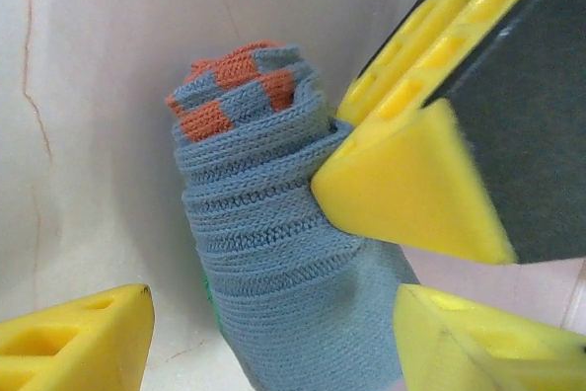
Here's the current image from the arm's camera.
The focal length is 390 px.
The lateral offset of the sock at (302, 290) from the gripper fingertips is 0.3in right.
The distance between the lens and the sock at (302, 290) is 3.7in.
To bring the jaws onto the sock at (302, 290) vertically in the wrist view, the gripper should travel 0.1in up.
